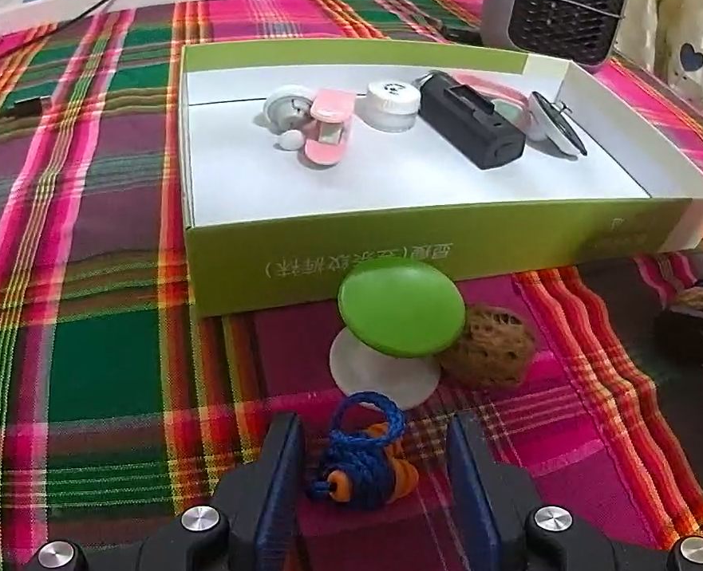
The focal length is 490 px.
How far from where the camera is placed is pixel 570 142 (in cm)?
23.2

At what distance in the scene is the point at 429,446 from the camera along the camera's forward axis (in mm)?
129

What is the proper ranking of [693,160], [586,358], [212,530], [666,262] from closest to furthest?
1. [212,530]
2. [586,358]
3. [666,262]
4. [693,160]

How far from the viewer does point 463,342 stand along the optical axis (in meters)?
0.131

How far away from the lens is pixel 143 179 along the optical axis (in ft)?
0.628

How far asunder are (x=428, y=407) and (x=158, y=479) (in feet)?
0.257

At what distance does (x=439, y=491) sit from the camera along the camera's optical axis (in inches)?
4.75

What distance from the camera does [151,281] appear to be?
156 mm

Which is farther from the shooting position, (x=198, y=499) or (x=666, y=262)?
(x=666, y=262)

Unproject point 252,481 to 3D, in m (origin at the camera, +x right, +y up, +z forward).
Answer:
(-0.019, -0.038, 0.088)

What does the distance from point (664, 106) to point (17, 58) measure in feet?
1.798

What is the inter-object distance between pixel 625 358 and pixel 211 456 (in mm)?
144

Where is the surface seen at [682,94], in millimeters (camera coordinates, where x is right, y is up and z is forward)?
(566, 337, 661)

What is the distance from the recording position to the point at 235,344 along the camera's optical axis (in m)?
0.145

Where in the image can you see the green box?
[439, 253]

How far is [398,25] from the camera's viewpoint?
1.203 ft

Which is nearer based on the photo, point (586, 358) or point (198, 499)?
point (198, 499)
